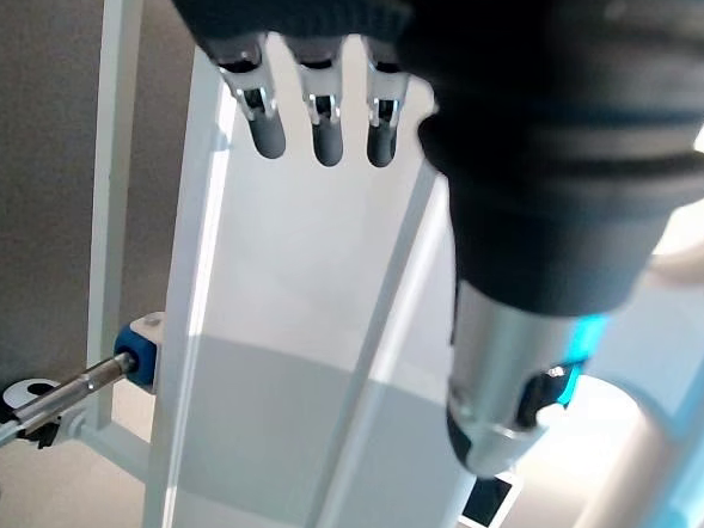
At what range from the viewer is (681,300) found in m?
0.14

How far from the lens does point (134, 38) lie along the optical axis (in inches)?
17.52

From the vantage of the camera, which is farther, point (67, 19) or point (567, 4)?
point (67, 19)

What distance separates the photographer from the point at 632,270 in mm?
59

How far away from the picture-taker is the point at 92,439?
0.57 meters

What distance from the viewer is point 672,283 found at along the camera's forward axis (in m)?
0.14

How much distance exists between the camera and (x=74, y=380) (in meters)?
0.31

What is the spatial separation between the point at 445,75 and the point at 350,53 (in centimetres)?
14.0

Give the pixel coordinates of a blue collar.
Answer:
(138, 349)

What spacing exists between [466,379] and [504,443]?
0.02 meters

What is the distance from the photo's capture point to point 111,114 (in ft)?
1.46

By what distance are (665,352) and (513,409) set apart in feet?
0.35

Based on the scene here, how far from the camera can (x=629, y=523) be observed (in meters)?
0.16

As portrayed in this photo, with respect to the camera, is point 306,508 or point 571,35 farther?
point 306,508

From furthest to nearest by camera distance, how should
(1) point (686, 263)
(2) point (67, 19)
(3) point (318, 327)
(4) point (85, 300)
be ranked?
(4) point (85, 300) > (2) point (67, 19) > (3) point (318, 327) > (1) point (686, 263)

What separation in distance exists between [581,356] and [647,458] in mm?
132

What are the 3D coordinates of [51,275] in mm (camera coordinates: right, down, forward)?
(-455, 18, 586)

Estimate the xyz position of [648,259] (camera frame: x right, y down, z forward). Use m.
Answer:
(0.048, -0.001, 0.059)
